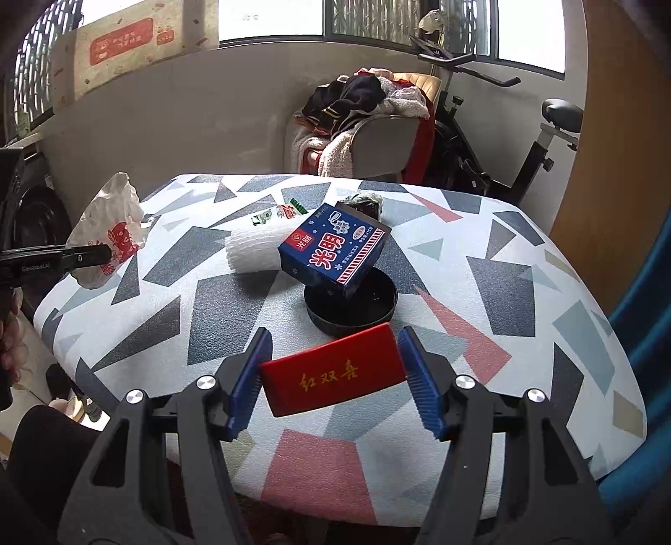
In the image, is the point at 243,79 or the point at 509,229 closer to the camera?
the point at 509,229

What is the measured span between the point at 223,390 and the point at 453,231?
40.8 centimetres

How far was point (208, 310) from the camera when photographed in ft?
0.862

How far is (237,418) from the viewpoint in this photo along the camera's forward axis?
67mm

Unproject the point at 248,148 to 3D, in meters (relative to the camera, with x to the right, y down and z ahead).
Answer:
(-0.441, -0.611, 1.160)

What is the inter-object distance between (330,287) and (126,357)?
24.2 cm

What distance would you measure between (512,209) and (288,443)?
0.616 meters

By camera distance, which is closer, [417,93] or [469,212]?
[469,212]

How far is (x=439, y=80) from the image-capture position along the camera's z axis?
32.75 inches

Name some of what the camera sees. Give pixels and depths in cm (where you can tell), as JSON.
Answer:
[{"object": "small wad", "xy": [365, 199], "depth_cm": 38.7}, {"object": "white foam net", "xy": [252, 247]}, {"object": "red box", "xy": [331, 382], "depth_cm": 8.9}, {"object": "exercise bike", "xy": [545, 138]}, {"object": "green wrapper", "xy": [289, 210]}, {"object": "black round lid", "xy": [352, 306], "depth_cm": 26.1}]

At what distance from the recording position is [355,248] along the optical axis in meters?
0.252

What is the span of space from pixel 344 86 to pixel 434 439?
1.161 m

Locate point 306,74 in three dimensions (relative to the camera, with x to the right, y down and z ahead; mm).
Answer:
(-147, -974, 1020)

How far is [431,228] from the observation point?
0.399 m

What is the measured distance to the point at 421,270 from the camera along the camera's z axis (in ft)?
1.033

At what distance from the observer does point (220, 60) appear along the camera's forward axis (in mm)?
808

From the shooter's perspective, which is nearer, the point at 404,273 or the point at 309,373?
the point at 309,373

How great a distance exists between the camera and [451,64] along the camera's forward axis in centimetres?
67.3
